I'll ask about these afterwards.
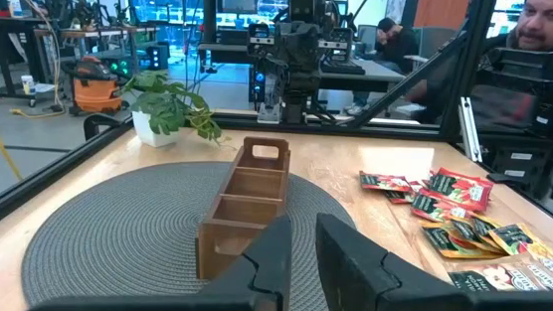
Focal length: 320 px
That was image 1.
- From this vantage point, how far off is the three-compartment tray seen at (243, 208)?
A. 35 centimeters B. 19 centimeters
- A
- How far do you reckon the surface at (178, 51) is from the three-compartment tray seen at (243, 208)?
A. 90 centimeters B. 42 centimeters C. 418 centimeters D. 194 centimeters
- C
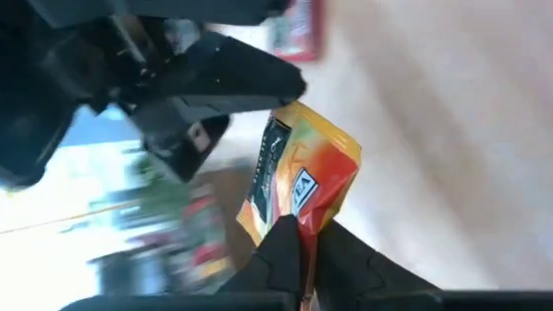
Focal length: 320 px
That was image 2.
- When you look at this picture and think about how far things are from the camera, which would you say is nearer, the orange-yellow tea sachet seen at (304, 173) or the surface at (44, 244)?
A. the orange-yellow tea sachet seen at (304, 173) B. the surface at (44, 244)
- A
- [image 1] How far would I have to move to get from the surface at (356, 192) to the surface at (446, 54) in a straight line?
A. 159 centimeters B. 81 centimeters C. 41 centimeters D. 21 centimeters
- C
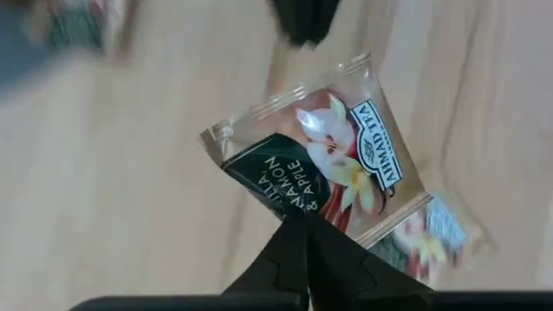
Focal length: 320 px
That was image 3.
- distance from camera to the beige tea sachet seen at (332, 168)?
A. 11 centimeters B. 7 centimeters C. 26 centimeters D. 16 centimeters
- A
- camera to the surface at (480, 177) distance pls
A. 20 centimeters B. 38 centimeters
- A
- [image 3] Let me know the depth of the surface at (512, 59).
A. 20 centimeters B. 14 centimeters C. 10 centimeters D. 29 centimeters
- A
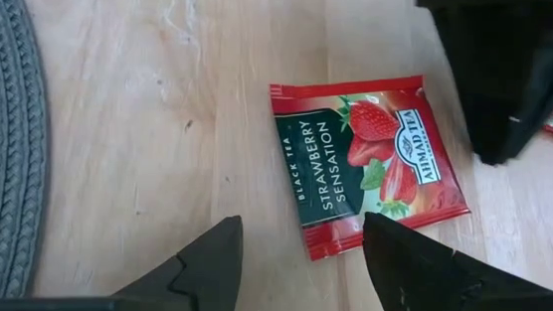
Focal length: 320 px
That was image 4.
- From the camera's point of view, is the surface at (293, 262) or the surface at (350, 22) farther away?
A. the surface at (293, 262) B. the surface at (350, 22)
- B
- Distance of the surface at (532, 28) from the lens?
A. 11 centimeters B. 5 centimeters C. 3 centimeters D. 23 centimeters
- A
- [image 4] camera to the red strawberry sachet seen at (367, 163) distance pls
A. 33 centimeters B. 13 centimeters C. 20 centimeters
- B
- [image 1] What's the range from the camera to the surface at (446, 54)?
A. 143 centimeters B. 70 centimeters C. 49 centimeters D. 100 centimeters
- B
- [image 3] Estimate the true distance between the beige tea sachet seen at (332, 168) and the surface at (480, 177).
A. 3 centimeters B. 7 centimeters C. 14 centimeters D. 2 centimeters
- C
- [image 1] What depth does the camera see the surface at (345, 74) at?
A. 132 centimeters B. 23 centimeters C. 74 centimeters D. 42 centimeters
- A
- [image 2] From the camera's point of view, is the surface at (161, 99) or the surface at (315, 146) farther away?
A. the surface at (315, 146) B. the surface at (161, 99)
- B
